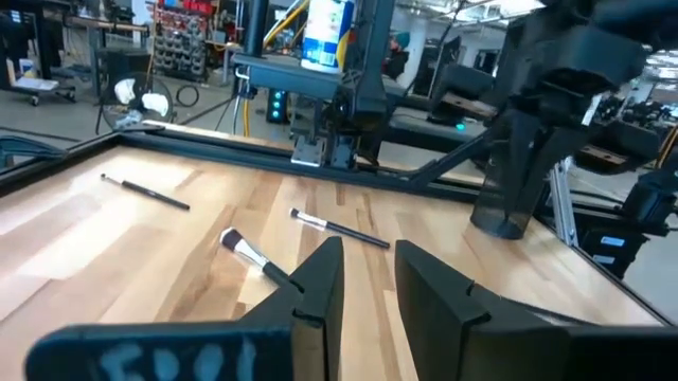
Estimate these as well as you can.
how far away is the surface at x=148, y=330 from the camera in this shot

3.6 cm

The surface at x=617, y=198 vs the pale-tipped brush at x=257, y=254: is the first one nearer the camera?

Nope

Based on this photo, what's the distance between the surface at x=481, y=202 and the pale-tipped brush at x=257, y=254?

34.9 cm

